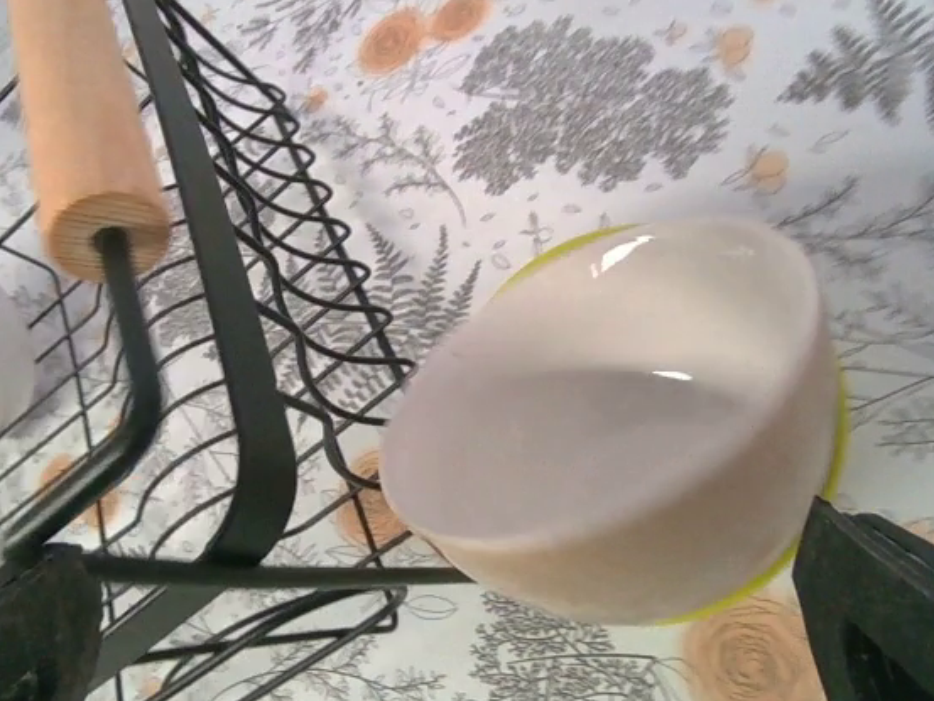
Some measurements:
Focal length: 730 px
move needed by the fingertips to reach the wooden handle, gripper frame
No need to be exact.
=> My fingers reach the wooden handle once I move 52 millimeters left, 49 millimeters up and 32 millimeters forward.
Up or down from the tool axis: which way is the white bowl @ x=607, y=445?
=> To aim directly at the white bowl @ x=607, y=445, the end effector must shift, in its own frame, down.
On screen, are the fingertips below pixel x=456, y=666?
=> No.
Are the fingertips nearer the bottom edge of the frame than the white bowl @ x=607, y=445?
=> Yes.
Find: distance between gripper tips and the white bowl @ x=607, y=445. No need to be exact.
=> The white bowl @ x=607, y=445 sits 110 millimeters from the gripper's fingertips.
